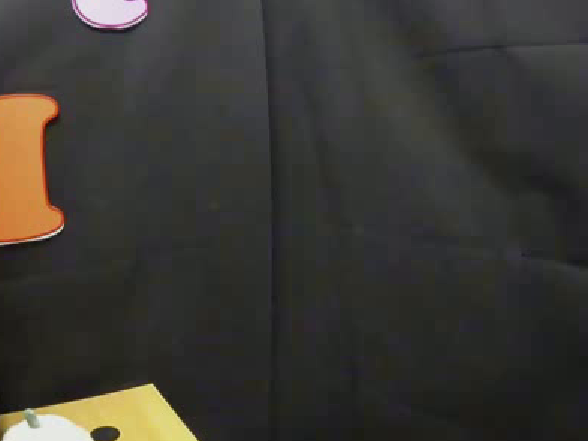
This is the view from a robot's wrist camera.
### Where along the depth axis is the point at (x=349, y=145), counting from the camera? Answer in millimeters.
It's roughly 349 millimeters from the lens.

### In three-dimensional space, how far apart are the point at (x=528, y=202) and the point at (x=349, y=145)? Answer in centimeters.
Approximately 14.2 centimeters.

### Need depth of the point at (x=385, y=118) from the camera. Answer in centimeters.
About 32.5 centimeters from the camera.

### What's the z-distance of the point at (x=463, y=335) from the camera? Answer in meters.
Around 0.294 meters.

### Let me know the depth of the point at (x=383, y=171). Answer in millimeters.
Approximately 331 millimeters.

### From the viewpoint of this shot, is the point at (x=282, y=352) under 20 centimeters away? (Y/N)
N

